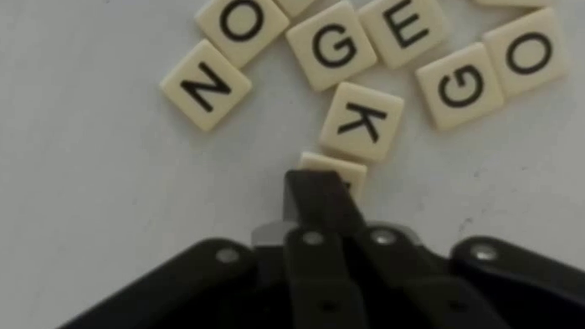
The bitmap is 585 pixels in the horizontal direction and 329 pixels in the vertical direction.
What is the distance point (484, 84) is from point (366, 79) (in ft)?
0.102

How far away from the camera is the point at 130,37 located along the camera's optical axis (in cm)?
16.3

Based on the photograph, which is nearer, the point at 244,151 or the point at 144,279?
the point at 144,279

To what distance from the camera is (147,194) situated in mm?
177

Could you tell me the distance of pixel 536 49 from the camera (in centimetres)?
17.3

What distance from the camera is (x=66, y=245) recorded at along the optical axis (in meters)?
0.179

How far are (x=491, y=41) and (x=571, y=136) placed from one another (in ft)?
0.122

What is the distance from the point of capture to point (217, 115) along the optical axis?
169 millimetres

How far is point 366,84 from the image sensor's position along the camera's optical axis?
0.173m

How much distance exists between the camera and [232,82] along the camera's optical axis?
0.544 feet

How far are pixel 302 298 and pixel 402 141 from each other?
0.288 feet

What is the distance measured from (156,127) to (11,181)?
0.046 meters

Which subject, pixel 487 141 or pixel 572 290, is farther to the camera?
pixel 487 141

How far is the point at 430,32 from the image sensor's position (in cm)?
16.8

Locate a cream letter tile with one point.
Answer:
(350,174)

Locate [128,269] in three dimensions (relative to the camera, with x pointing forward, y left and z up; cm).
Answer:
(18.3, 5.0, -3.2)

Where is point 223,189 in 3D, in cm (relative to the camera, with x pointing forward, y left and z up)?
(17.9, 2.0, -0.7)

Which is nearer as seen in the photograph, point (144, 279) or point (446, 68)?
point (144, 279)
